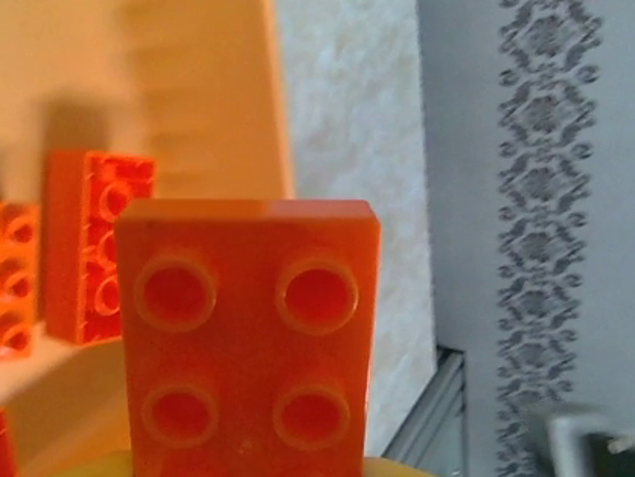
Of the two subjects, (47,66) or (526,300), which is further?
(526,300)

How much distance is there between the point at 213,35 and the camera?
0.650 feet

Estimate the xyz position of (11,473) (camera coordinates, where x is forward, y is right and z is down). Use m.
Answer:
(0.168, -0.093, 0.071)

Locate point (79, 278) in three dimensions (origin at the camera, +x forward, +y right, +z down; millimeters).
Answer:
(186, -77, 13)

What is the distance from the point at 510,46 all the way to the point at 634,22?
8.1 centimetres

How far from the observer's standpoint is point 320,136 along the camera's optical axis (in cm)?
35.2

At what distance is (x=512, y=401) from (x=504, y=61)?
1.129ft

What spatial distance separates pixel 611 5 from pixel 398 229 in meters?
0.210

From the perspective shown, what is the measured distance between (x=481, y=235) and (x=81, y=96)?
1.436 ft

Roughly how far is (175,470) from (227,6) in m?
0.156

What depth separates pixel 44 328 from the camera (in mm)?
198

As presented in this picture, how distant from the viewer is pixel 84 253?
187 mm

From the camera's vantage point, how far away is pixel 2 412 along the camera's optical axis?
17.8 centimetres

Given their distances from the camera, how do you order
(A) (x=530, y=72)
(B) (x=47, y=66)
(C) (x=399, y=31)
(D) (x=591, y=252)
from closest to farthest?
(B) (x=47, y=66)
(C) (x=399, y=31)
(A) (x=530, y=72)
(D) (x=591, y=252)

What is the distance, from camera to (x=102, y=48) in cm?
20.7

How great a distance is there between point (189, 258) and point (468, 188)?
20.10 inches

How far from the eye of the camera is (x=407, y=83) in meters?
0.447

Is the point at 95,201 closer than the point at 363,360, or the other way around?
the point at 363,360

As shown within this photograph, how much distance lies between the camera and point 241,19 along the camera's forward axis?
19.2cm

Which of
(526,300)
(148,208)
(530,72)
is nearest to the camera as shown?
(148,208)

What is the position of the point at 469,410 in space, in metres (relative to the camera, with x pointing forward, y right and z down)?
(0.673, 0.166, 0.190)

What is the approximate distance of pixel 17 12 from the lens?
0.587 feet

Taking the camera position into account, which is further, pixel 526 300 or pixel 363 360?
pixel 526 300
